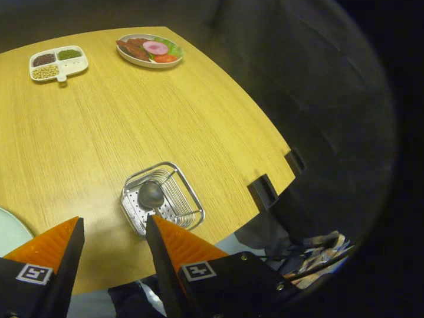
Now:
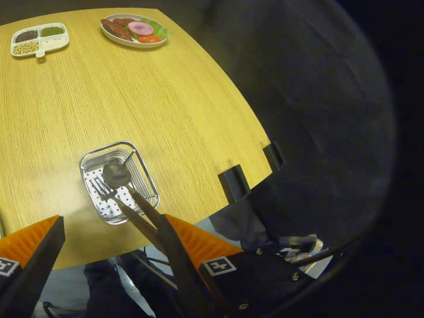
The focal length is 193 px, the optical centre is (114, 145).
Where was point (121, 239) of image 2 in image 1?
hidden
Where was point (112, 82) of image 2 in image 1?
[136, 104]
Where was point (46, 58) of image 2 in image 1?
[67, 82]
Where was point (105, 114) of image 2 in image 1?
[134, 136]
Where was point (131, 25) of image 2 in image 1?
[145, 45]
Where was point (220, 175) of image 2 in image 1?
[249, 186]
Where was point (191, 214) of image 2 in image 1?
[226, 226]
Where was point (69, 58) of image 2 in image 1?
[91, 82]
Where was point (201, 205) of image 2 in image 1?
[234, 216]
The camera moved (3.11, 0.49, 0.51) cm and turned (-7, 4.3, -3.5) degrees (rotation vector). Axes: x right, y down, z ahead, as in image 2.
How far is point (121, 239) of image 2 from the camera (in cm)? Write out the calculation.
In image 1: hidden, so can't triangulate
Depth by eye ~ 26.8 cm
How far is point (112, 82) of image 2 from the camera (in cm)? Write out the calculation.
In image 1: (136, 104)
Lens distortion: too large to triangulate
Depth by eye ~ 39.8 cm
